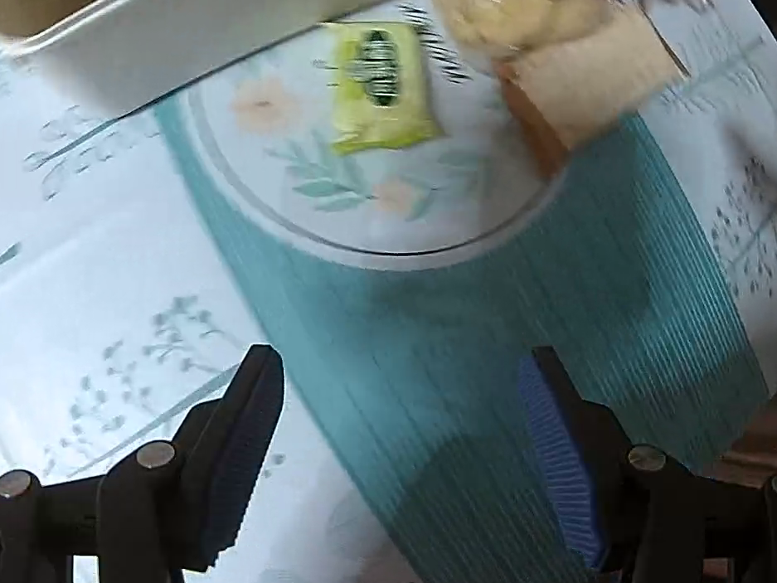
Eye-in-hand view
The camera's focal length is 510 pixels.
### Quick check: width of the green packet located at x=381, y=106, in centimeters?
roughly 4.0 centimeters

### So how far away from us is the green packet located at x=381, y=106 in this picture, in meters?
roughly 0.220 meters

